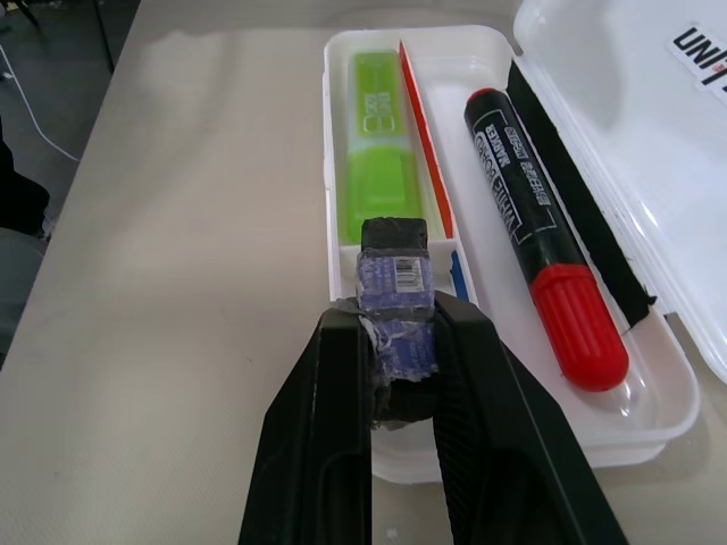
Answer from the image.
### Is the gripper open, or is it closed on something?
The gripper is closed on a small dark block with a worn purple-blue wrapper.

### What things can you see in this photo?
There is an open white plastic case holding a light-green highlighter and a black and red whiteboard marker, plus a black gripper holding a small dark block in a worn purple-blue wrapper, all over a pale table.

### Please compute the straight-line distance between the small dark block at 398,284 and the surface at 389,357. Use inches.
0.6 inches

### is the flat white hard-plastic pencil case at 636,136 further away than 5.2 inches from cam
yes

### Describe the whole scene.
A black two-fingered gripper holds a small dark block with a worn purple-blue wrapper over an open white plastic case. The case sits on a pale table and contains a green highlighter and a whiteboard marker with a red cap. A dark floor with a thin white cable shows at the upper left.

